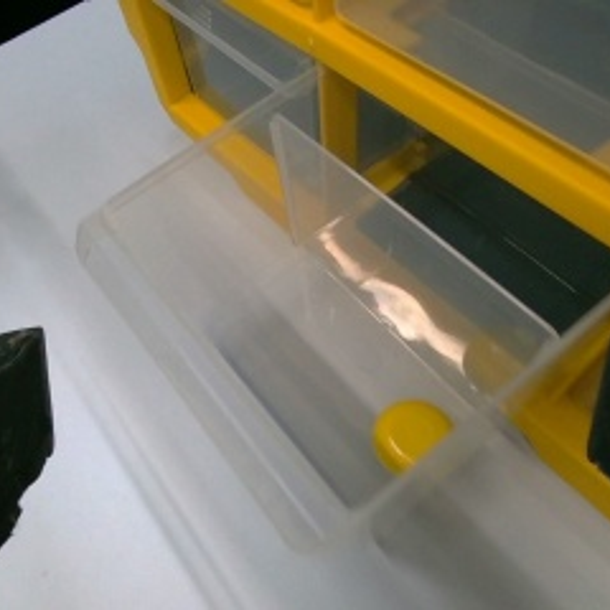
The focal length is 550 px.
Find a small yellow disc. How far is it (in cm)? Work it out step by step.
Location: (413, 425)
Edges: (379, 458), (433, 404)
Size in pixels = √((433 - 379)² + (458 - 404)²) = 76 px
True size ≈ 2.8 cm
Distance = focal length × true size / size in pixels = 550 × 2.8 / 76 = 20.3 cm
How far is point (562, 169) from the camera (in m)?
0.136
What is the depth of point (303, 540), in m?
0.117
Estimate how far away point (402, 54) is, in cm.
16.0
